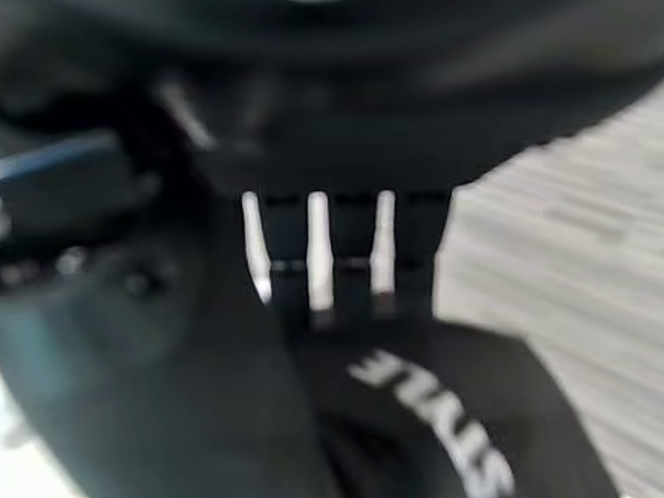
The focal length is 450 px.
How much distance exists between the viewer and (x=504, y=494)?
0.292 ft

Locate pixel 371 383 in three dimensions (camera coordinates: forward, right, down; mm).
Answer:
(94, 8, 29)

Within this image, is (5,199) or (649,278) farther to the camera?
(649,278)

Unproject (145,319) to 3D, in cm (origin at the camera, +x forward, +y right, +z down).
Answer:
(6.1, -2.5, 0.9)

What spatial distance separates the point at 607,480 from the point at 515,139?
0.337 feet

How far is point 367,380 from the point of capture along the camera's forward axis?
0.094m

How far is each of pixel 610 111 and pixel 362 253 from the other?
0.254ft

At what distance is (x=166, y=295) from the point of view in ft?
0.202

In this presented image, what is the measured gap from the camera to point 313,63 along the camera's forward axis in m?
0.052

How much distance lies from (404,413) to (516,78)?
0.066 meters

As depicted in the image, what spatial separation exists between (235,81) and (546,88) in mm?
38

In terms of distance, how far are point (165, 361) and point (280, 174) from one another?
32mm

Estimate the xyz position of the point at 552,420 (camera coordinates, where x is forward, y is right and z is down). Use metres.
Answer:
(0.105, 0.054, 0.042)

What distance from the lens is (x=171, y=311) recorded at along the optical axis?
0.062 meters

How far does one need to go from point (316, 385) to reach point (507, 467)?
0.045 metres

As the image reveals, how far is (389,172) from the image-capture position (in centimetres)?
7.2

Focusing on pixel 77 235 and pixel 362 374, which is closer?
pixel 77 235

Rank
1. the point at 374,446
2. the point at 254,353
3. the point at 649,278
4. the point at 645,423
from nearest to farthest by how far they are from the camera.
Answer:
1. the point at 254,353
2. the point at 374,446
3. the point at 645,423
4. the point at 649,278

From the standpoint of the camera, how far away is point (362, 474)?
88mm

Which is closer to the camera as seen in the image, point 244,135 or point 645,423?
point 244,135

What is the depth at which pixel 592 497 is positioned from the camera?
103 mm

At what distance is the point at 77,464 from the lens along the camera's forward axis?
0.065 metres

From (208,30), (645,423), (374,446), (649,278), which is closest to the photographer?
(208,30)
